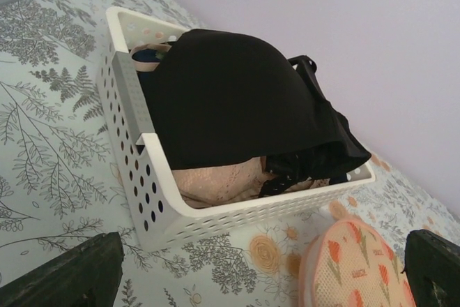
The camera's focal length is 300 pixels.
- the basket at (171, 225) sideways correction (centimetres): 6 to the left
- the black padded garment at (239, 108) L/R of the gripper: left
- forward TCP travel left to the basket (centimetres): 8
